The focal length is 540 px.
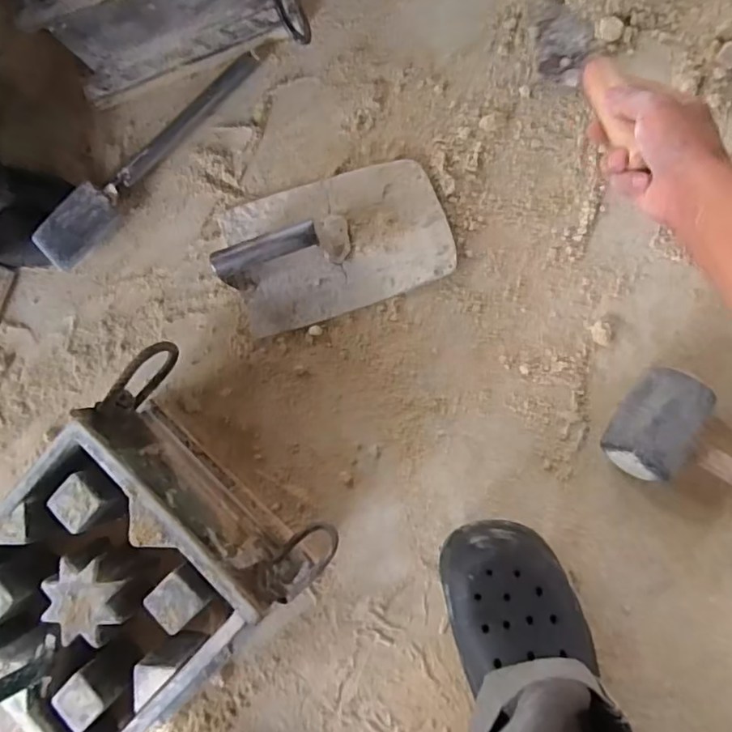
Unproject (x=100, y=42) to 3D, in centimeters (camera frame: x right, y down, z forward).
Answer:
(-27.1, -33.0, 54.9)

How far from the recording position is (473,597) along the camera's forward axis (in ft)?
1.556

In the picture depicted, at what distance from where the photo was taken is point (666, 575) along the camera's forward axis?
525mm

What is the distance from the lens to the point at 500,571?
1.561ft

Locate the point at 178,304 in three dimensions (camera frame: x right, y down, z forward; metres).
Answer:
(-0.206, -0.067, 0.592)

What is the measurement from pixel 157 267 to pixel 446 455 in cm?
37.4

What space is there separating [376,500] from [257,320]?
0.741 ft

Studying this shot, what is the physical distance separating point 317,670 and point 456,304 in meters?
0.403

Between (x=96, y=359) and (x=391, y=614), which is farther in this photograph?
(x=96, y=359)

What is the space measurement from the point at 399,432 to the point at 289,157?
1.035ft

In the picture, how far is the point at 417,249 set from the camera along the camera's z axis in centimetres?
55.1

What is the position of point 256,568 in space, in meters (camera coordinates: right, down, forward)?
(-0.101, 0.186, 0.495)

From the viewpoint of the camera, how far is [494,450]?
21.53 inches

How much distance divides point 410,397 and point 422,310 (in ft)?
0.298

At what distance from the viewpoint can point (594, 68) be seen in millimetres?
464

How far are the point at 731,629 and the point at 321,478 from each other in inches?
16.52

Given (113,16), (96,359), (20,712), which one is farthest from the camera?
(96,359)

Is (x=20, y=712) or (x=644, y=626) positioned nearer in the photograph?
(x=20, y=712)

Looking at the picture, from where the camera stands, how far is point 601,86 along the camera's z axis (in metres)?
0.450

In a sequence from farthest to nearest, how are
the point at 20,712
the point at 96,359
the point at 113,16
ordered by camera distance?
the point at 96,359 → the point at 113,16 → the point at 20,712

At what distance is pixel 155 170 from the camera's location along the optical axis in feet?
1.962

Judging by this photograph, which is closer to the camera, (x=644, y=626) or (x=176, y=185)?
(x=644, y=626)

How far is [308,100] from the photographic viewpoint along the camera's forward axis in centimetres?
57.6
